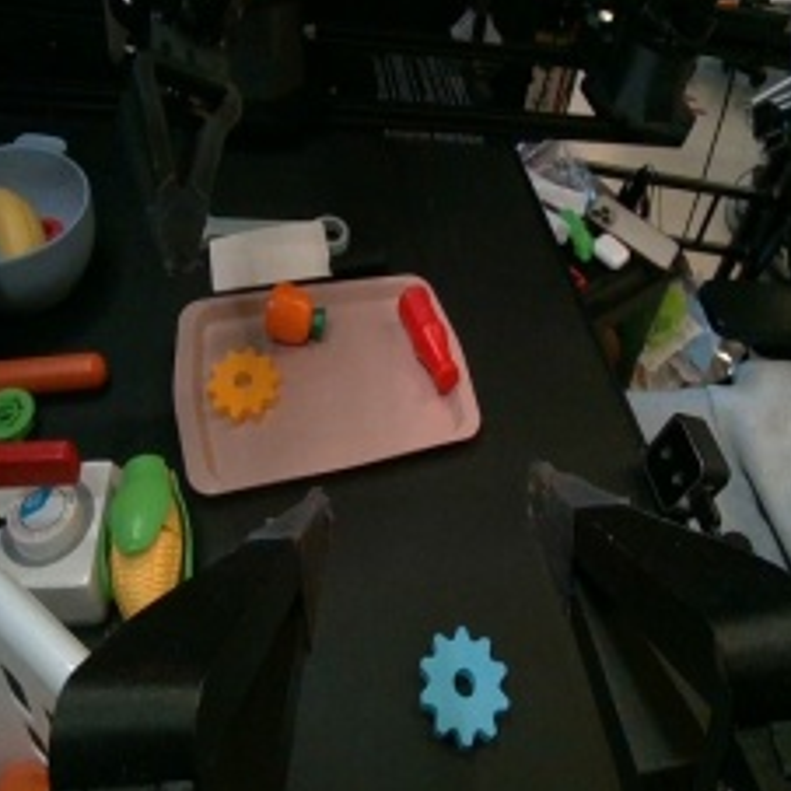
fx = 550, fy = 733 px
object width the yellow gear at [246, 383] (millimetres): 53
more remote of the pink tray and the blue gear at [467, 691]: pink tray
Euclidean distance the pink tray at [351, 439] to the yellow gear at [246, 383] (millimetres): 92
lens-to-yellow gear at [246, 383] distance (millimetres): 434
